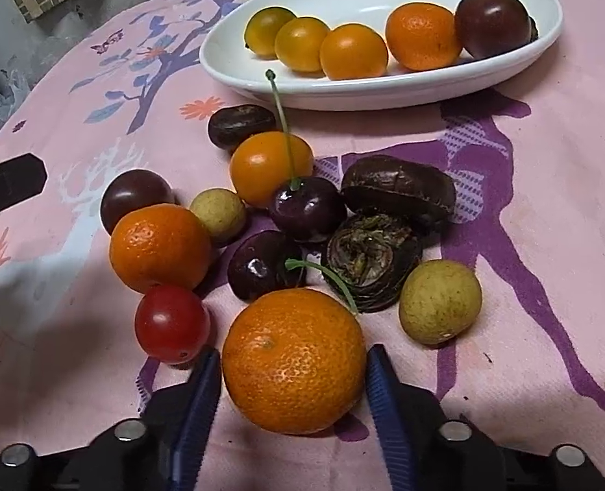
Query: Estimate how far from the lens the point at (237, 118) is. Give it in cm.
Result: 19.9 cm
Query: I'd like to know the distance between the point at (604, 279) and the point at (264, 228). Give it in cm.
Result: 14.3 cm
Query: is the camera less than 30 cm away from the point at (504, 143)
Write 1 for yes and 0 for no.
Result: 1
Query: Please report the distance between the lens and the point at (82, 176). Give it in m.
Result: 0.268 m
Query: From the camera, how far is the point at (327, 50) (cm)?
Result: 19.5 cm
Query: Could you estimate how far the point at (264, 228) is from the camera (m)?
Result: 0.179 m
